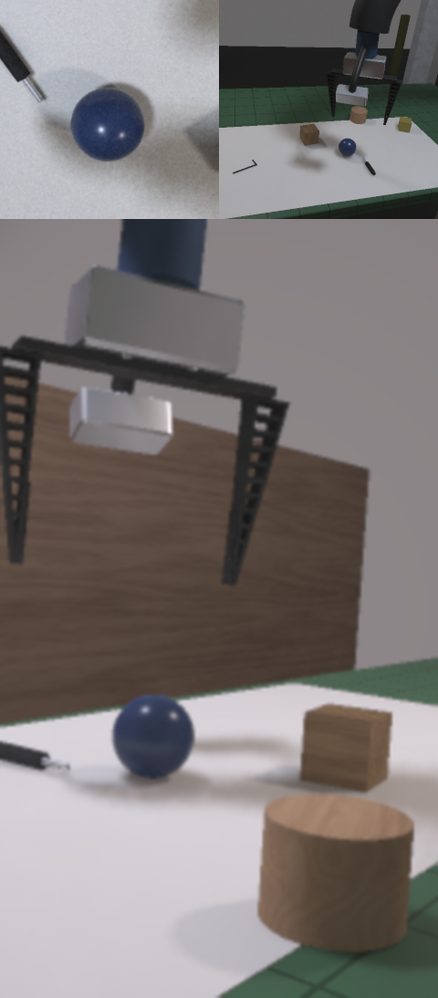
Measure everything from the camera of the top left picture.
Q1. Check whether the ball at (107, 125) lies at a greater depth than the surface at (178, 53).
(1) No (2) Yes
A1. (1)

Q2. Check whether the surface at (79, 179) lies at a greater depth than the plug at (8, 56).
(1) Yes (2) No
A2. (1)

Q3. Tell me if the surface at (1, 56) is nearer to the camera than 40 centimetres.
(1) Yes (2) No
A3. (1)

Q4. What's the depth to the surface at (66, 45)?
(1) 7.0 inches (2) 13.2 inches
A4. (1)

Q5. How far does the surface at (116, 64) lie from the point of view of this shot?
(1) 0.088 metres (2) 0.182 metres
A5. (2)

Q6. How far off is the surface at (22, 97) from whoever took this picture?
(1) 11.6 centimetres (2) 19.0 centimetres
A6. (2)

